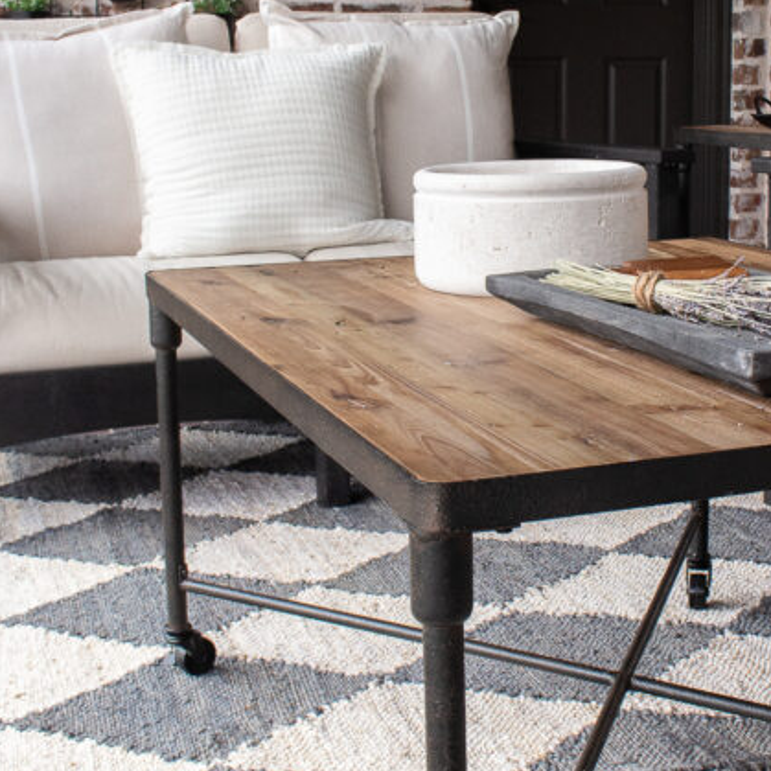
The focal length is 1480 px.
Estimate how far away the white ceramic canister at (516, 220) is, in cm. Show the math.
Opposite edges: (413, 227), (648, 227)
Real size: about 25.7 cm
Size in pixels = 648 - 413 = 235 px
Distance from the camera = focal length * real size / size in pixels = 1480 * 25.7 / 235 = 161.9 cm
